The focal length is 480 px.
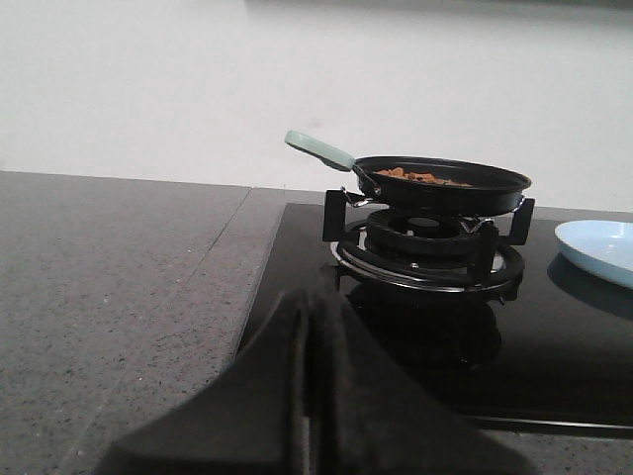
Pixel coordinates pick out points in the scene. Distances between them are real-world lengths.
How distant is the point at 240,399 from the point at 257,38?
68.4 cm

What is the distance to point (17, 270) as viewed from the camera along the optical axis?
16.16 inches

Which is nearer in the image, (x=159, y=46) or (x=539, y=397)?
(x=539, y=397)

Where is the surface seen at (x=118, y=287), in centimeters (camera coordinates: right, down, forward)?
(-15.9, 5.7, 38.9)

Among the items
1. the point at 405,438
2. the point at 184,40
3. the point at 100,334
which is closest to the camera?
the point at 405,438

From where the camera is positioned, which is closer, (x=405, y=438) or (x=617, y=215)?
(x=405, y=438)

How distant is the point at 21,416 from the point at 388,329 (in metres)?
0.22

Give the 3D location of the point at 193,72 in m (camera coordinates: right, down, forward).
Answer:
(-0.180, -0.207, 0.706)

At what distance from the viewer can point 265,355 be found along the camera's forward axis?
3.41 inches

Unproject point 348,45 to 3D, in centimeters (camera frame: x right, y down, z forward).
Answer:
(4.5, -24.2, 69.2)

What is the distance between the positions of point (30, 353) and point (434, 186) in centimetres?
30.1

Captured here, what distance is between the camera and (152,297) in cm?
37.5

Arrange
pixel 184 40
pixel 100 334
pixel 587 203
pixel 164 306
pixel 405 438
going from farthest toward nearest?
1. pixel 587 203
2. pixel 184 40
3. pixel 164 306
4. pixel 100 334
5. pixel 405 438

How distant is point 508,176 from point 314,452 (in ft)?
1.47

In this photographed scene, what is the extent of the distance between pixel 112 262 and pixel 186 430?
413mm

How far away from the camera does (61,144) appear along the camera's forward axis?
0.74 metres

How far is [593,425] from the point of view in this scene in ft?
0.85

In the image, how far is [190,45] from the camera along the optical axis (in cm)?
69.5

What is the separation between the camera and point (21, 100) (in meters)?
0.72

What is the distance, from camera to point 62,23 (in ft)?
2.26

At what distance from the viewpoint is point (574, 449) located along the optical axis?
0.793ft

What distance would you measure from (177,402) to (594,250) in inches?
17.88

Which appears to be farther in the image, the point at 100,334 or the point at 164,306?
the point at 164,306
